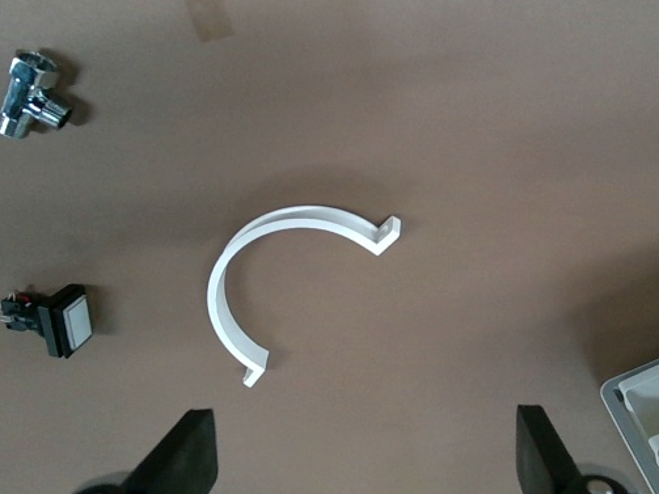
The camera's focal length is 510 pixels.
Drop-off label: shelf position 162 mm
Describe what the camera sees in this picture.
A white C-shaped plastic piece lies in the middle of a plain brownish surface. A shiny metal pipe fitting and a small black part with a pale square face are at the left, and the corner of a grey and white container shows at the lower right. Two dark gripper fingers reach in from the bottom edge.

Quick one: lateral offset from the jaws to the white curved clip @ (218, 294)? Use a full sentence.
Seen from the wrist camera, the white curved clip @ (218, 294) is offset from the fingertips by 136mm left.

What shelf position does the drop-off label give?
The label gives a shelf position of 162 mm.

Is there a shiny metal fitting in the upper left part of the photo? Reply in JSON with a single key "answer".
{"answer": "yes"}

